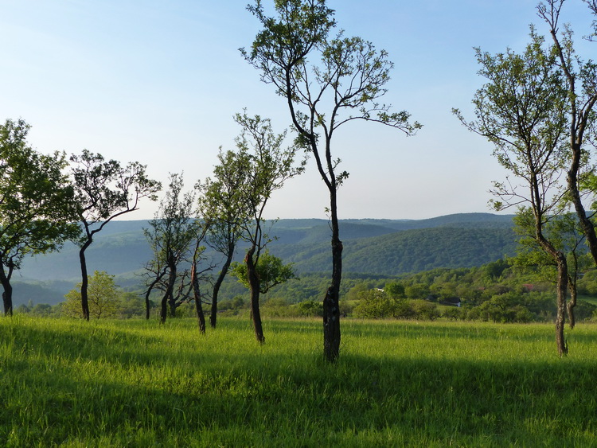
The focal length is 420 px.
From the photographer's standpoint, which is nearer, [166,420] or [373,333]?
[166,420]

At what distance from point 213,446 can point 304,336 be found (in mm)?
13342

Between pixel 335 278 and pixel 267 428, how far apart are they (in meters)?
5.16

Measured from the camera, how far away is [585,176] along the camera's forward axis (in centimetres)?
1728

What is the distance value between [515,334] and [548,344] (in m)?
5.88

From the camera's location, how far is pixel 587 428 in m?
8.73

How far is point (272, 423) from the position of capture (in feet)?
28.5

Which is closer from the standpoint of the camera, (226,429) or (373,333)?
(226,429)

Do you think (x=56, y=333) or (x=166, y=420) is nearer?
(x=166, y=420)

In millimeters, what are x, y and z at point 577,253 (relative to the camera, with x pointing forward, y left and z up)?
(34156, -22699, -2396)

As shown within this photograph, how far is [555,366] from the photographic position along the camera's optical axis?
12820mm

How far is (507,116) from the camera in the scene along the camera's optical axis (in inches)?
691

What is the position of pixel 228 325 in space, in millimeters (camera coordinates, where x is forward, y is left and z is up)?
(27672, 4643, -6716)

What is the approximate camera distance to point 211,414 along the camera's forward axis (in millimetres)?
8953

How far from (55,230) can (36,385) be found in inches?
903

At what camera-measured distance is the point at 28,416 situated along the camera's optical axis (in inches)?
320

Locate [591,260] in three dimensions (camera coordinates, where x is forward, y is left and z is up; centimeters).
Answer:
(3747, -2611, -327)

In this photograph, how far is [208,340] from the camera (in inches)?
703

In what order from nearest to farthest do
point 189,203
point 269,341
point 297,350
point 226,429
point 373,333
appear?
point 226,429 < point 297,350 < point 269,341 < point 373,333 < point 189,203

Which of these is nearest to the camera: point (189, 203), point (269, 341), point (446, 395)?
point (446, 395)

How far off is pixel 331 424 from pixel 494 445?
125 inches

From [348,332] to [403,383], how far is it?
1394cm

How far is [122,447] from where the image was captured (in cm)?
728
